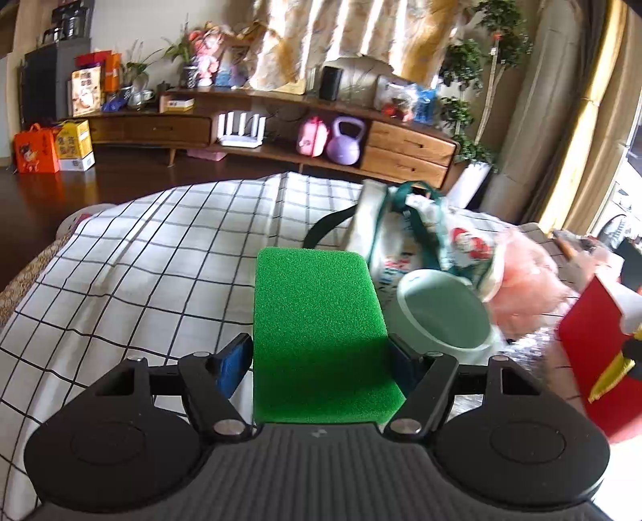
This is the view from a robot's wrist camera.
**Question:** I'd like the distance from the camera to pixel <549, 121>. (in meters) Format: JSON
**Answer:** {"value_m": 1.21}

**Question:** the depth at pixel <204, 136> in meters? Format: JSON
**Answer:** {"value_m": 1.44}

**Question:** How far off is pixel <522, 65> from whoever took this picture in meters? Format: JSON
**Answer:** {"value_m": 1.21}

